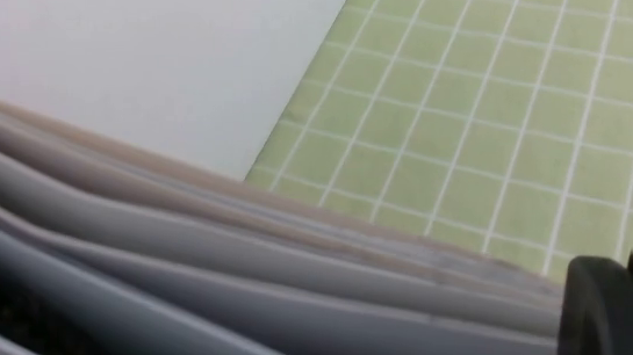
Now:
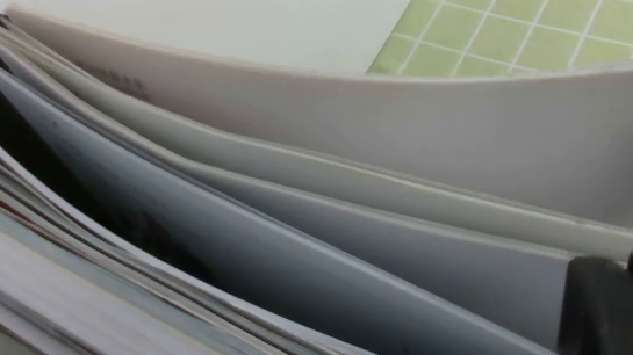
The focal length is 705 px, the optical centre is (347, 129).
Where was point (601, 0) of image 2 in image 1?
[500, 43]
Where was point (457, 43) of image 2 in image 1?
[366, 88]
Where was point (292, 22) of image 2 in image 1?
[197, 73]
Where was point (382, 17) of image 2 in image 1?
[291, 66]
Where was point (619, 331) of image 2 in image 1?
on the gripper
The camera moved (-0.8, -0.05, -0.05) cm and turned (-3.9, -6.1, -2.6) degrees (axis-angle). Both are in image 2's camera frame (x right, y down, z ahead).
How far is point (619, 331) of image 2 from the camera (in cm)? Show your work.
In image 1: it moves with the camera, so can't triangulate
Depth ≈ 8.9 cm
